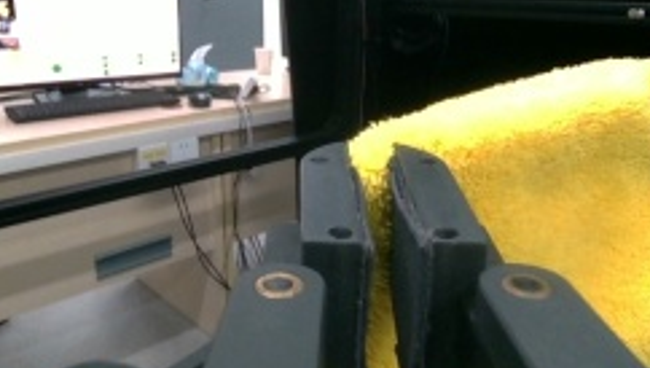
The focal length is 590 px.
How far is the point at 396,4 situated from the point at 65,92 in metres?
0.957

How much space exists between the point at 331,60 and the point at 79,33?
71.8 centimetres

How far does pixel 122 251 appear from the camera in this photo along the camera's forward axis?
1.495 meters

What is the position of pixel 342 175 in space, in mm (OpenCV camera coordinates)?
(3, -1, 102)

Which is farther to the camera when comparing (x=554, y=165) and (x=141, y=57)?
(x=141, y=57)

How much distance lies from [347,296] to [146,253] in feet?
5.085

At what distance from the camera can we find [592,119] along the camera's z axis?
165mm

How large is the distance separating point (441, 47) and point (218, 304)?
99.2 centimetres

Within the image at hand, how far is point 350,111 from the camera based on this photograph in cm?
143.9

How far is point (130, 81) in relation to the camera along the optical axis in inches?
66.75

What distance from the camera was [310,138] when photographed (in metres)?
1.390

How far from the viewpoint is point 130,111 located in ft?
4.991

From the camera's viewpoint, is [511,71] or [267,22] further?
[267,22]

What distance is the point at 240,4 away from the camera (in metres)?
4.922

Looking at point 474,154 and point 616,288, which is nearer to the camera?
point 474,154

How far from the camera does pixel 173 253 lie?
5.261 ft

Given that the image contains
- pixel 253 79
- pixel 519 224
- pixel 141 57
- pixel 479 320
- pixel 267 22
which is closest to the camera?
pixel 479 320

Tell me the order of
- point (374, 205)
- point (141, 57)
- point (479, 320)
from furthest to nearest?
point (141, 57), point (374, 205), point (479, 320)

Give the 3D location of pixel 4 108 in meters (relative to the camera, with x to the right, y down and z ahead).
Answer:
(-0.849, -0.199, 1.505)

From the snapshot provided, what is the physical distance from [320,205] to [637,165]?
0.120 metres

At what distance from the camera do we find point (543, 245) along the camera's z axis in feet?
0.537

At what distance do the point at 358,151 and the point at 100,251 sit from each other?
1464 millimetres

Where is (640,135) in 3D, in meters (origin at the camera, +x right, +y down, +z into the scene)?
(0.089, -0.014, 0.167)
